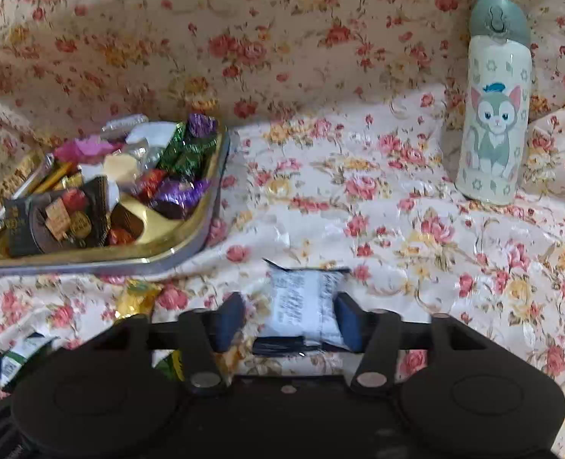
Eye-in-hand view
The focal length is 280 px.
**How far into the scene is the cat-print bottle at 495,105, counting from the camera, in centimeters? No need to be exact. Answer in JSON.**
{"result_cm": 17}

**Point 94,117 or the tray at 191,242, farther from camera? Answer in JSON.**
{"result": "point 94,117"}

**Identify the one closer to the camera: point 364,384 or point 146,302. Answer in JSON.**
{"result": "point 364,384"}

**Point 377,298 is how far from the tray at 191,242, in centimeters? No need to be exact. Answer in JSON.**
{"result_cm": 13}

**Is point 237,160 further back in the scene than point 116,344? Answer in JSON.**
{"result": true}

